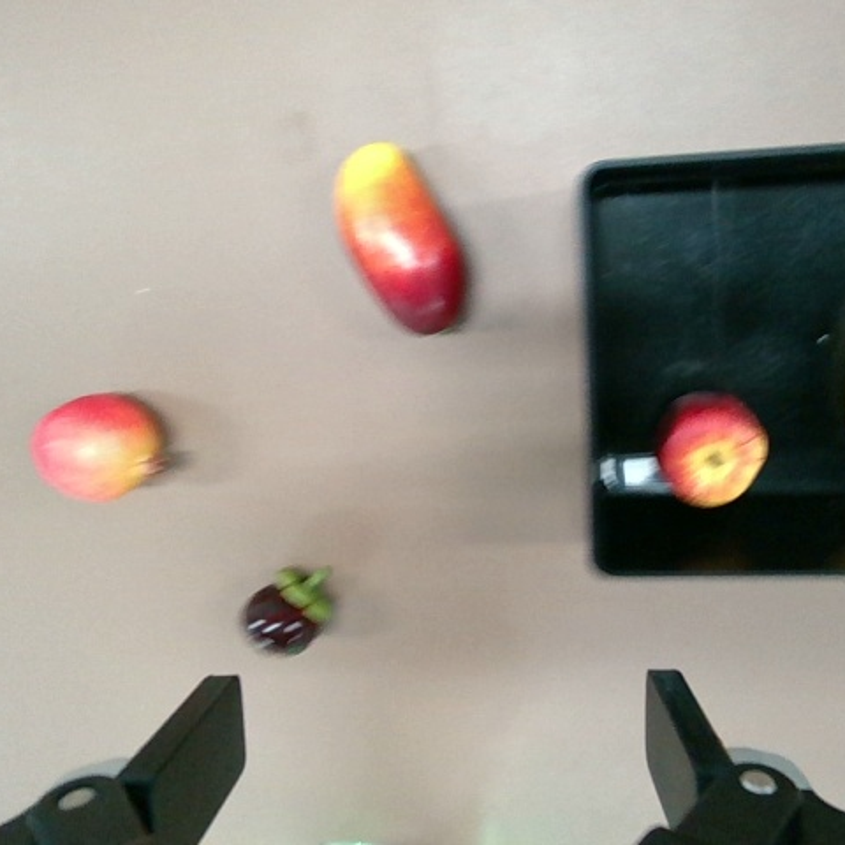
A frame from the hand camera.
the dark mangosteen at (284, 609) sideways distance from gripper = 0.150m to the left
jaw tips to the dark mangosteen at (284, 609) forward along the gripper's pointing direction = 0.352m
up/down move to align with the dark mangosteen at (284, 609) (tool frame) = 0.108m down
